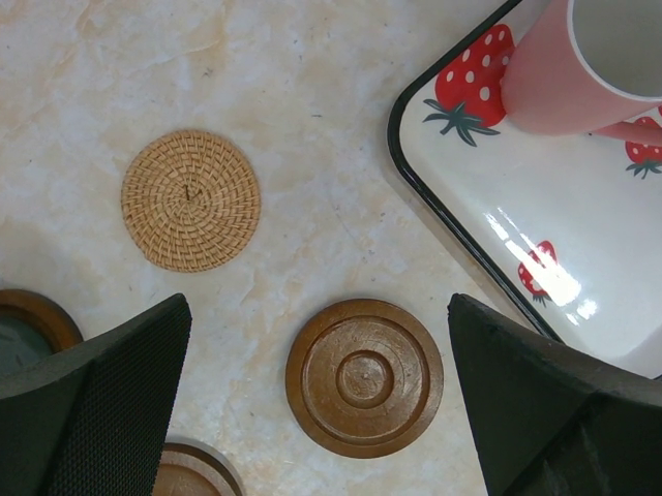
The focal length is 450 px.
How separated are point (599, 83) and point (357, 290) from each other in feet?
0.611

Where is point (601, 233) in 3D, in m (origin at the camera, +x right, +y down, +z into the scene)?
(0.193, -0.011, 0.322)

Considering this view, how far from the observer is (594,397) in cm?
7.2

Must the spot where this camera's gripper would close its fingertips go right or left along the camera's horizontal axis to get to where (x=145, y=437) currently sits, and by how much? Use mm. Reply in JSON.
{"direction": "left", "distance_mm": 42}

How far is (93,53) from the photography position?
31.5cm

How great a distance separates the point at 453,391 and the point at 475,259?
0.311 feet

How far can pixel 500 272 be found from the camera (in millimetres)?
306

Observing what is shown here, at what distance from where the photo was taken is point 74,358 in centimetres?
9.2

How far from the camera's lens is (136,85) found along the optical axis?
12.43 inches

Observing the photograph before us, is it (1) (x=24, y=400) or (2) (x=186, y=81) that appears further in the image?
(2) (x=186, y=81)

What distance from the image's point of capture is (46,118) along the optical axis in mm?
313

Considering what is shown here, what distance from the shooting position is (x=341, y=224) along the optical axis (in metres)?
0.319

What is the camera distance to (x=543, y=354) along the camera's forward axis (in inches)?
3.74

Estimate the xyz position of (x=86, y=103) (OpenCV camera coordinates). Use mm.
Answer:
(-176, -104, 314)

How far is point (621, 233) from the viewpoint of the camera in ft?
1.057

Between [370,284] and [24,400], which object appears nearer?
[24,400]

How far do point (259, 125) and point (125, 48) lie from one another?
4.42 inches

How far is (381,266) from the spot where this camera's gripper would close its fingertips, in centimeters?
17.5

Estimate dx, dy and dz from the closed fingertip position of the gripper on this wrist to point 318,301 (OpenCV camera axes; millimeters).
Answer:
(-5, 18, 168)

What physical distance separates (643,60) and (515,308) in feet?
0.559

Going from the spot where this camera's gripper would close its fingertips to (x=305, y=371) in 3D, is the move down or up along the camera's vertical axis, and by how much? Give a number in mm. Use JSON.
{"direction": "down", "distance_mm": 65}

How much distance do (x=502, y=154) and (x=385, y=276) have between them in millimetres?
120

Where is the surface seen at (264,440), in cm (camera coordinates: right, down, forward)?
(-4.7, 13.7, 31.4)

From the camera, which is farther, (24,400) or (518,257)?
(518,257)

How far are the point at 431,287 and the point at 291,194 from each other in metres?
0.120
